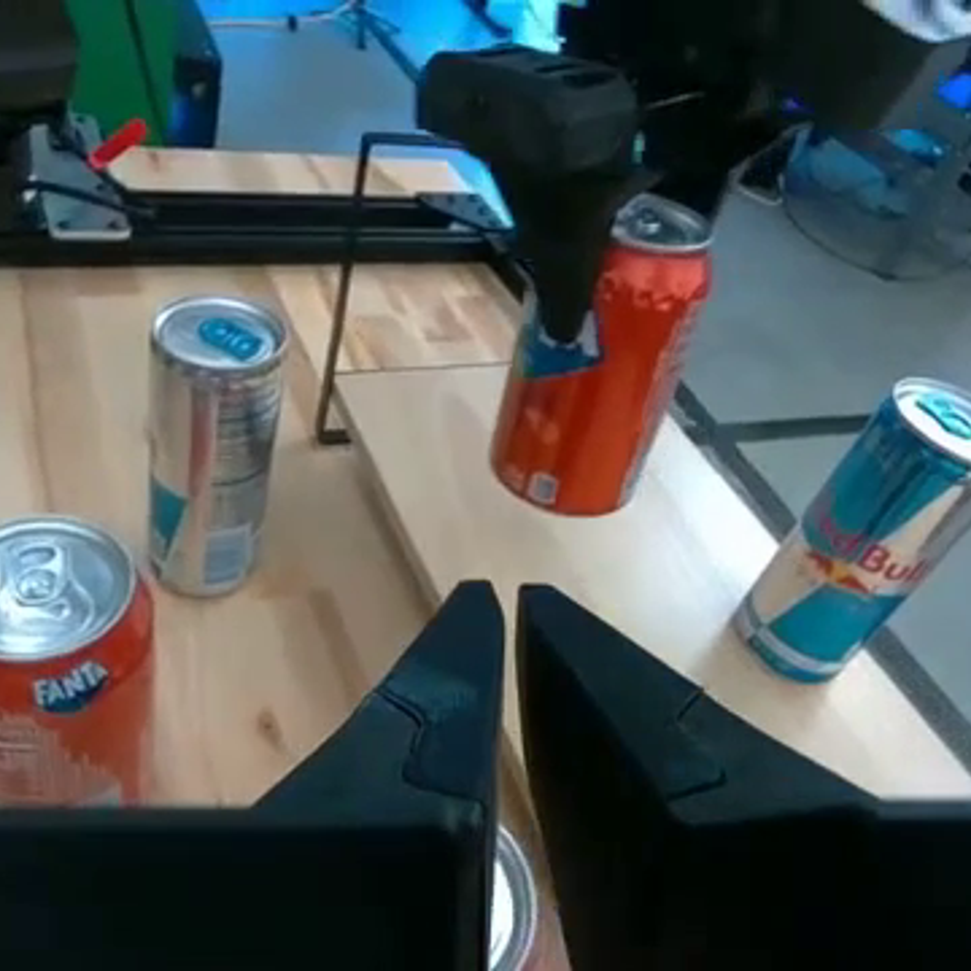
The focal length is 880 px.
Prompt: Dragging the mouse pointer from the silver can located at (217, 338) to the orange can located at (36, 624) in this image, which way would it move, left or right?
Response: Left.

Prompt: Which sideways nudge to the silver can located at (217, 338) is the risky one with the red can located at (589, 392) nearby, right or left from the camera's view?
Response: Right.

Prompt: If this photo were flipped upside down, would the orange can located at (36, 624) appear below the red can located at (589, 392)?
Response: No.

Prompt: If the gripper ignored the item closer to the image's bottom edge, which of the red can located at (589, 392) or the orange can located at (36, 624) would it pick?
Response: The red can.

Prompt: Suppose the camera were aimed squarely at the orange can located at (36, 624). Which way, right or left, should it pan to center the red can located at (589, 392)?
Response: Right.

